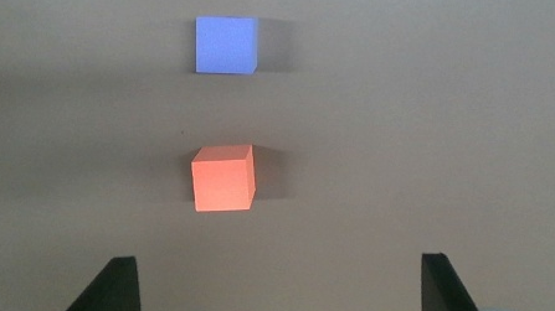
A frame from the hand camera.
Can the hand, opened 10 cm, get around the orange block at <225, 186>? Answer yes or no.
Yes
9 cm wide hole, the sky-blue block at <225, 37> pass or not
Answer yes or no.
Yes
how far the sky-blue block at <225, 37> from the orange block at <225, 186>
16.7 cm
